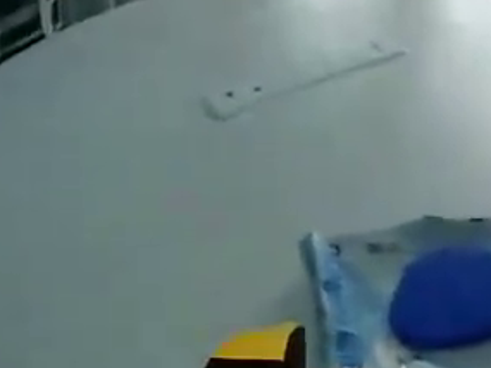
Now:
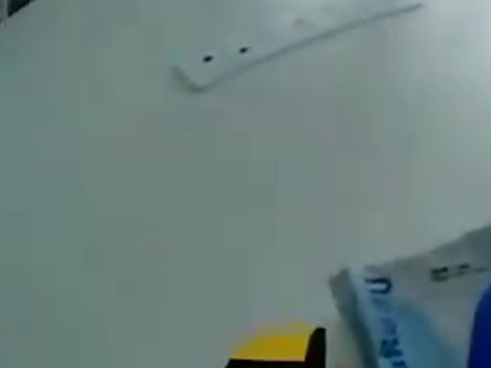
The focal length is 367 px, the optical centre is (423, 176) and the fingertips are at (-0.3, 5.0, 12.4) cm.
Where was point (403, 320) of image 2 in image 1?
[345, 274]
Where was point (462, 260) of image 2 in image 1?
[391, 240]
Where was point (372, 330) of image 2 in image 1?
[320, 270]
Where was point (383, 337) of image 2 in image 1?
[327, 278]
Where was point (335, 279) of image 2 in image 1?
[301, 241]
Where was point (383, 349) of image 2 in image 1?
[325, 285]
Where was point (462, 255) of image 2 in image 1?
[392, 237]
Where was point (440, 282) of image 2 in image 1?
[375, 254]
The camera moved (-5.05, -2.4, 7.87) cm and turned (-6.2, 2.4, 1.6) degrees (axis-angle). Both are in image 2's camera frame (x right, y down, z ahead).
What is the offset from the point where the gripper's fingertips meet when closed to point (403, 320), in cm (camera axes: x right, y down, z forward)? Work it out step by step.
Match in image 1: (345, 274)
Lens distortion: small
With the camera's turn undone = (345, 274) rotated by (6.2, -2.4, -1.6) degrees = (333, 236)
Parallax in y = 236 - 320 = -84 px
Pixels from centre = 236 - 176 = 60 px
Depth = (focal length · move down - pixels from centre · move ahead) / parallax = (367 · (-2.4) - 60 · 7.87) / (-84) = (-880.8 - 472.2) / (-84) = -1353 / (-84) = 16.1 cm
Right of the camera ≈ -0.9 cm
Down from the camera ≈ 6.7 cm
From the fingertips = (right, down, depth) - fingertips = (-0.9, 6.7, 16.1) - (-0.3, 5.0, 12.4) = (-0.6, 1.7, 3.7) cm
Would the fingertips close on that exact spot? no
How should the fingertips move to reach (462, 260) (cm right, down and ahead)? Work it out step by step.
Match in image 1: (391, 240)
Lens distortion: small
With the camera's turn undone = (391, 240) rotated by (6.2, -2.4, -1.6) degrees = (377, 201)
Parallax in x = 377 - 462 = -85 px
Pixels from centre = 377 - 423 = -46 px
Depth = (focal length · move right - pixels from centre · move ahead) / parallax = (367 · (-5.05) - (-46) · 7.87) / (-85) = (-1853.35 - (-362.02)) / (-85) = -1491.33 / (-85) = 17.5 cm
Right of the camera = (x - centre x) · depth / focal length = (462 - 423) · 17.5 / 367 = 1.9 cm
Down from the camera = (y - centre y) · depth / focal length = (260 - 176) · 17.5 / 367 = 4.0 cm
From the fingertips = (right, down, depth) - fingertips = (1.9, 4.0, 17.5) - (-0.3, 5.0, 12.4) = (2.2, -1.0, 5.1) cm
Would the fingertips close on that exact spot? no
